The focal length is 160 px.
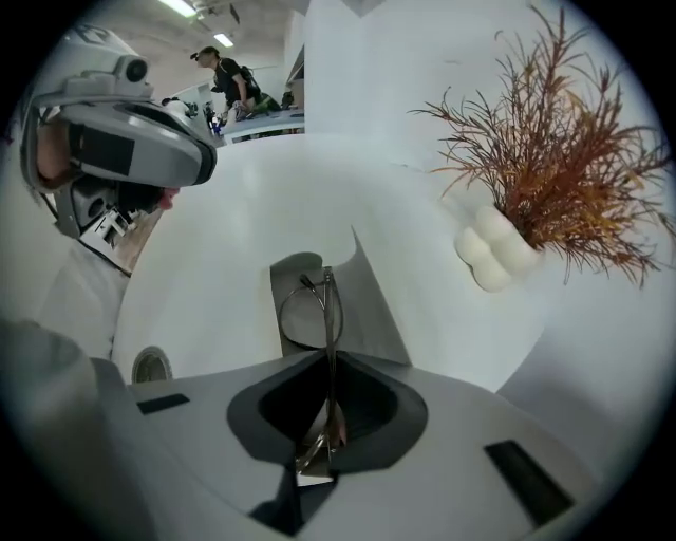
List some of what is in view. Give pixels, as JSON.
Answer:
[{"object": "thin metal-framed glasses", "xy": [331, 318]}, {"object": "small lumpy white pot", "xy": [490, 254]}, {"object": "open grey glasses case", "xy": [371, 318]}, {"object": "rust-brown dried plant", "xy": [550, 147]}]

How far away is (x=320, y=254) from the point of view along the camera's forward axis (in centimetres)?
16.8

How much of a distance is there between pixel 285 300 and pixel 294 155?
0.36m

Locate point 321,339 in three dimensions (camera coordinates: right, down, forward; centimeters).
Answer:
(-1.3, 5.9, 13.0)

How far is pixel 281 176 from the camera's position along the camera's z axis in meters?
0.26

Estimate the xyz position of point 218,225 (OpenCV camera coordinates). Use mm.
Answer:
(-163, -63, 185)

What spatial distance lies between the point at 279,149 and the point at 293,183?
0.23 metres

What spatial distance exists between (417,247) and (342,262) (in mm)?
100

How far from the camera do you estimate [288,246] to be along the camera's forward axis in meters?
0.17

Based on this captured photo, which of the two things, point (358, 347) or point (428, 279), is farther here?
point (428, 279)

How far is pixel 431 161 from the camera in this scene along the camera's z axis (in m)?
0.31

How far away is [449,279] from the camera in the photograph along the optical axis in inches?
6.46

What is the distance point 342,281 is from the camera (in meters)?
0.15

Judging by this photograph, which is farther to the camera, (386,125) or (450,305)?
(386,125)

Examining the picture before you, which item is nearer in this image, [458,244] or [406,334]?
[406,334]

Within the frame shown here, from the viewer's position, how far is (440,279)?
0.16 meters

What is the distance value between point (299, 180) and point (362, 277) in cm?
21.7

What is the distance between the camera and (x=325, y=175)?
0.27 metres
